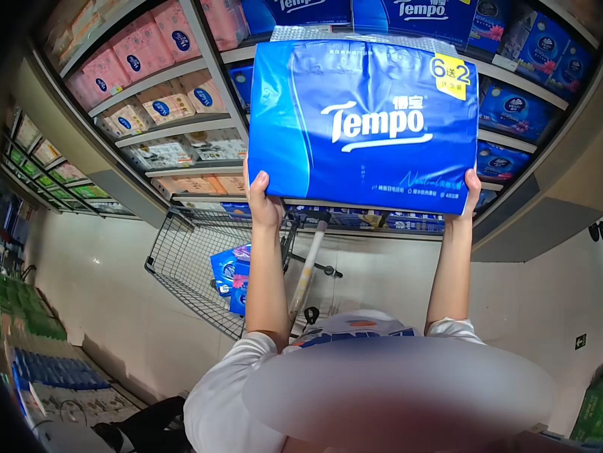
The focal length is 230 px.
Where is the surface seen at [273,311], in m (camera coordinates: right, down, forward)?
(-0.054, 0.158, 0.414)

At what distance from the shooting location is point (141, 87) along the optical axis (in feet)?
2.095

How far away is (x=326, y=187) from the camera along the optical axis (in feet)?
1.015

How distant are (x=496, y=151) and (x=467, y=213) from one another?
2.212 feet

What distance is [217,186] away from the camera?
1.293m

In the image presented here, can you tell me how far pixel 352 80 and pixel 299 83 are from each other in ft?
0.234

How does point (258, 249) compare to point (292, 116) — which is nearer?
point (292, 116)

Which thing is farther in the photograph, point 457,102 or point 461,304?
point 461,304

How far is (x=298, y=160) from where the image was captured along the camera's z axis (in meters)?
0.300

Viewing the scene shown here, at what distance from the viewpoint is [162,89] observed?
0.690 m

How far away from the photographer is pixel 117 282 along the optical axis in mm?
1552

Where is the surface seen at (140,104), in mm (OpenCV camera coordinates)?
(-734, -531, 742)

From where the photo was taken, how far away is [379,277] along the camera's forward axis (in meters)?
1.418

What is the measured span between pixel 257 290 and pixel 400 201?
28.5 cm

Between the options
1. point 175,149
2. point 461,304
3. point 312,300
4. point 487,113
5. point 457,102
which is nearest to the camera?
point 457,102

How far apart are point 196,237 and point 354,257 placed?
1018 millimetres

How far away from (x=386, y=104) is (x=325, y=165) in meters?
0.116

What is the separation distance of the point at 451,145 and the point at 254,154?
270mm

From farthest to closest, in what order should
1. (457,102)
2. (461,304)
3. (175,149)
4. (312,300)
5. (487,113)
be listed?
(312,300), (175,149), (487,113), (461,304), (457,102)

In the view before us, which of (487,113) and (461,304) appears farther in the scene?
(487,113)

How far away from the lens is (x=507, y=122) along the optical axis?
0.514 meters

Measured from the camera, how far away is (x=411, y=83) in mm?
235

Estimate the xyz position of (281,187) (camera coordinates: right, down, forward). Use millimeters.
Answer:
(-28, -54, 324)
